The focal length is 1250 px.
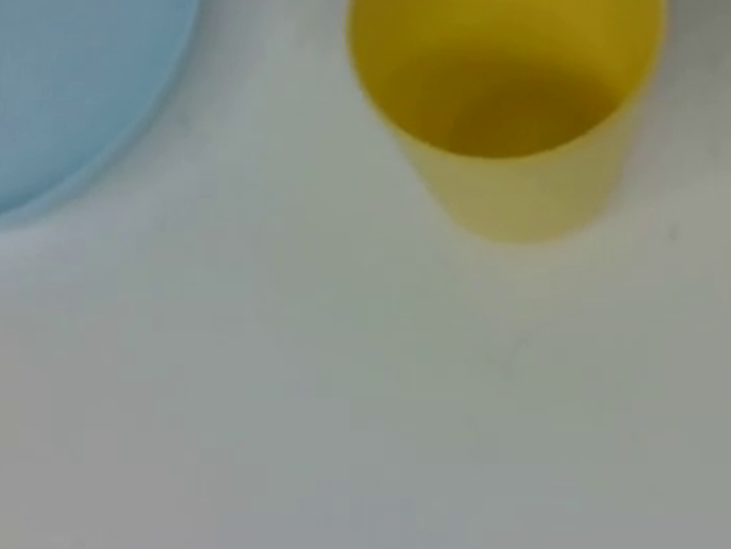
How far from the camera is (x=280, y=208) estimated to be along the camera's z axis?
1.340ft

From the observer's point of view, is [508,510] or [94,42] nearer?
[508,510]

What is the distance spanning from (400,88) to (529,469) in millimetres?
118

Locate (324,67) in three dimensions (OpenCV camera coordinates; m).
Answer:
(-0.014, -0.070, 0.425)

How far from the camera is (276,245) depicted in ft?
1.328

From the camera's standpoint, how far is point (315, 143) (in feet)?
1.360

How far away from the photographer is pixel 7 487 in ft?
1.298

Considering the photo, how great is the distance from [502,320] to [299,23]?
12.9cm

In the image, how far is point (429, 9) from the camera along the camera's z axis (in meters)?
0.365

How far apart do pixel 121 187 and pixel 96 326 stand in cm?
4.9

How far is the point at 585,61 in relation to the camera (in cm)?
39.0

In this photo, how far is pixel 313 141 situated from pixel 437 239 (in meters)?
0.055

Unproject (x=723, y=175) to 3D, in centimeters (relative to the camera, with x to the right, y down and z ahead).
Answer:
(10.9, -3.0, 38.4)

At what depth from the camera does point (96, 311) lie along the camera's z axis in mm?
409

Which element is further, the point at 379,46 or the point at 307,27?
the point at 307,27

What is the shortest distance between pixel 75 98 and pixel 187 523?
0.155 metres

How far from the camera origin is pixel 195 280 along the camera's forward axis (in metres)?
0.406

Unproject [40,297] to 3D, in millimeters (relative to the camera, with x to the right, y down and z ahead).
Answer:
(-107, 8, 414)

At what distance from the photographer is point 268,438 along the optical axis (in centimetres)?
38.4

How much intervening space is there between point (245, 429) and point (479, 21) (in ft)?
0.472
